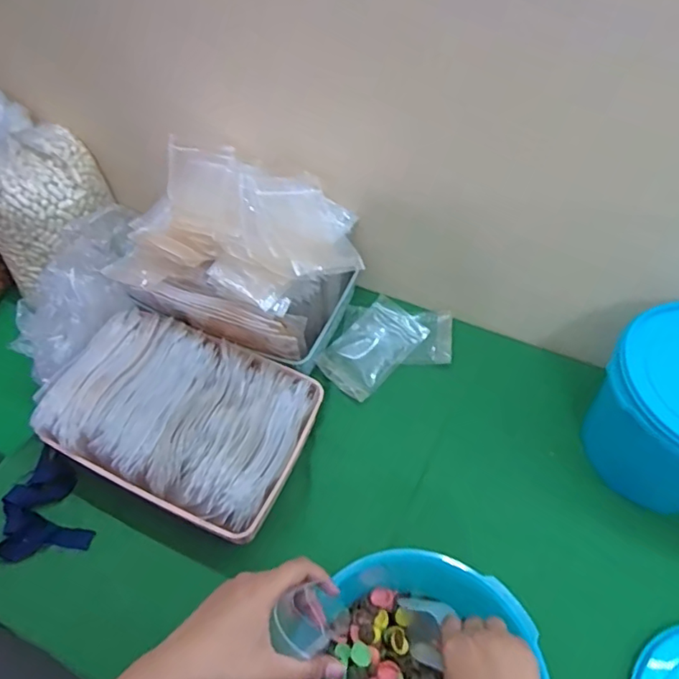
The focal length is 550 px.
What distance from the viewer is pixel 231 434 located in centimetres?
68.6

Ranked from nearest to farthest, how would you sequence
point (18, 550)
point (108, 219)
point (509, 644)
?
point (509, 644) < point (18, 550) < point (108, 219)

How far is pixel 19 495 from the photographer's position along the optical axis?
0.70m

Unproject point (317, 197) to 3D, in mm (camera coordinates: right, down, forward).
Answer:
(-32, -198, 757)

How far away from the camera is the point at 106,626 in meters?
0.69

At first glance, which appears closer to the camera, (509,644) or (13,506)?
(509,644)

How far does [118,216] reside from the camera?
0.90 metres

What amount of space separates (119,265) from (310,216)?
0.857 ft

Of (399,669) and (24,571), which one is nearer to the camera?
(399,669)

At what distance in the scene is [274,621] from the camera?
16.66 inches

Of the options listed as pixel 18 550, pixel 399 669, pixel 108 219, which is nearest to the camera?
pixel 399 669

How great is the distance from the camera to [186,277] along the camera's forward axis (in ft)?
2.31

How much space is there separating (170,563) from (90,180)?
2.067ft

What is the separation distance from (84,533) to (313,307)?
415 mm

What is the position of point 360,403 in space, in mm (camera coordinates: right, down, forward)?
(28, 89, 791)

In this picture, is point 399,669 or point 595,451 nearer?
point 399,669

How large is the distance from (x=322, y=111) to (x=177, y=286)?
303 millimetres

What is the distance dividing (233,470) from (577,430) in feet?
1.53

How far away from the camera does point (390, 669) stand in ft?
1.75

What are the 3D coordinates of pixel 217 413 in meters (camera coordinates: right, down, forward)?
(-0.157, 0.094, 0.697)

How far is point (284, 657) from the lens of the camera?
0.42 metres

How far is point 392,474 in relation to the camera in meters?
0.74

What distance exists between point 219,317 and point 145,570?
13.36 inches
